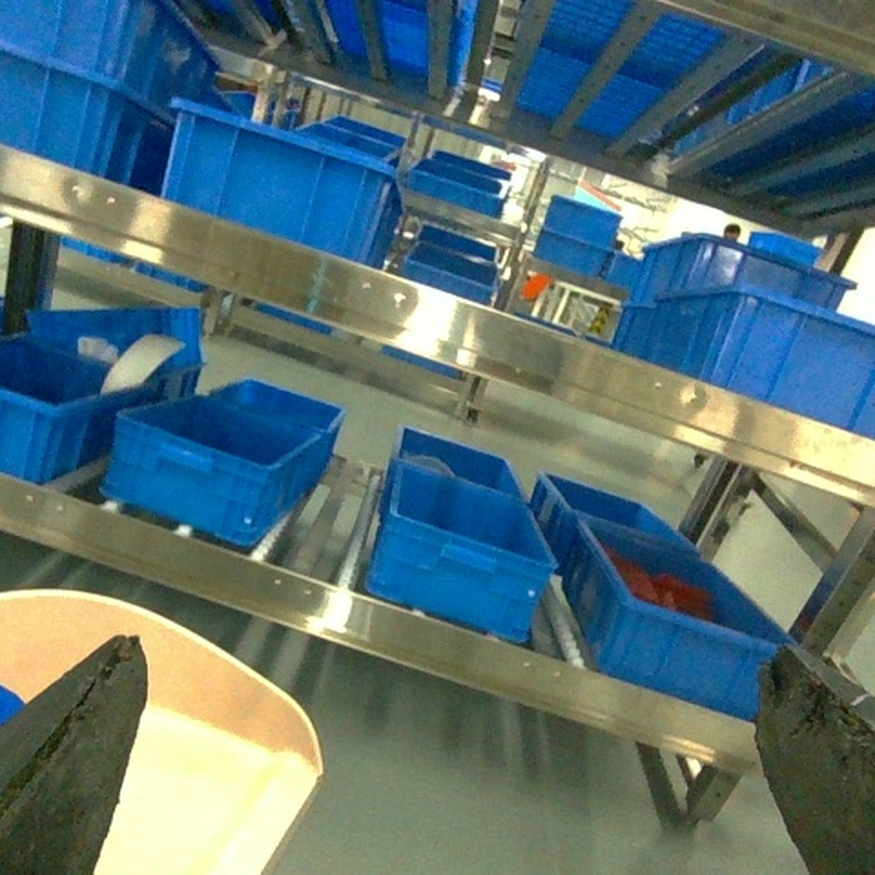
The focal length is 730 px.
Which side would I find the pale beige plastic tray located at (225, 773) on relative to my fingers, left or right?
For the pale beige plastic tray located at (225, 773), it's left.
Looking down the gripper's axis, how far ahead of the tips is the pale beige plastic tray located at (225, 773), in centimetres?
Roughly 12.9 centimetres.
